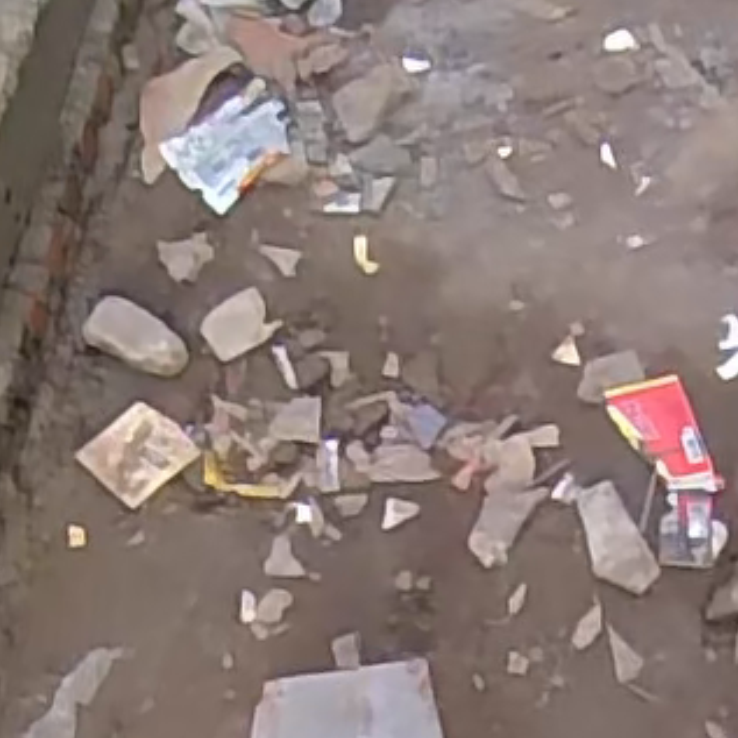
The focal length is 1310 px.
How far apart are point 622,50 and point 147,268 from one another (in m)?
0.667

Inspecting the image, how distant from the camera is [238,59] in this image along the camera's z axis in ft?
5.390

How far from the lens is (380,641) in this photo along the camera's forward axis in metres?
1.370

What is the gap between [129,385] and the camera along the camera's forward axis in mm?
1484

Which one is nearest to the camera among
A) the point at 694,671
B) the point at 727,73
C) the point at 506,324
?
the point at 694,671

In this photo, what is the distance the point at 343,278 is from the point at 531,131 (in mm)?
312

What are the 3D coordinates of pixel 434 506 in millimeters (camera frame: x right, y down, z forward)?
(71, 149, 1433)

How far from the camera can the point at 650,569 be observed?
1.403 metres

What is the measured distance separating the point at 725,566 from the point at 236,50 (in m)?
0.857

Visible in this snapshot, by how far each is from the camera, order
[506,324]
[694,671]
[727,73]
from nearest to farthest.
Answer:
[694,671], [506,324], [727,73]

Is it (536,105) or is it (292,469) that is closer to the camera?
(292,469)

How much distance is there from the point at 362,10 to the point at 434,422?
56.6cm

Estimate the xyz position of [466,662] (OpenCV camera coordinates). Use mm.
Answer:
(100, 302, 1361)

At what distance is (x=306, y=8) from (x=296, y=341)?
1.510 feet

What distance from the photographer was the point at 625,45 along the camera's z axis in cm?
167.7

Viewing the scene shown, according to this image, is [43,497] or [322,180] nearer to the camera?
[43,497]

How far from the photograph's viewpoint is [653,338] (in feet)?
4.982

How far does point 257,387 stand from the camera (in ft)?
4.907

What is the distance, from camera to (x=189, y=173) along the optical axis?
1.578 m

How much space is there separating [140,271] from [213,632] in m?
0.436

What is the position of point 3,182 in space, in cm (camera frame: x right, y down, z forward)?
(-38.0, -19.4, 135.6)

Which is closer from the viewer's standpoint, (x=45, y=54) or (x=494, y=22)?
(x=45, y=54)

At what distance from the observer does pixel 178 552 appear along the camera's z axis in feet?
4.639
